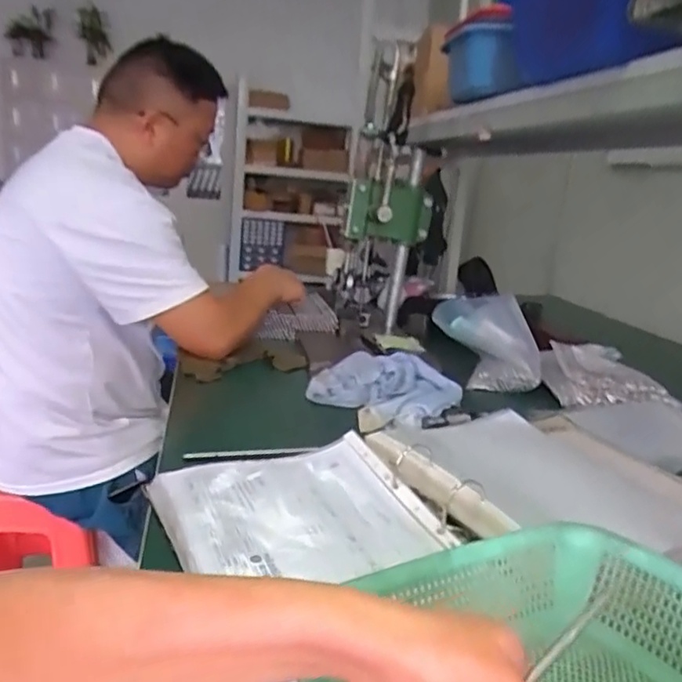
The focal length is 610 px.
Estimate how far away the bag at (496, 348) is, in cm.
105.9
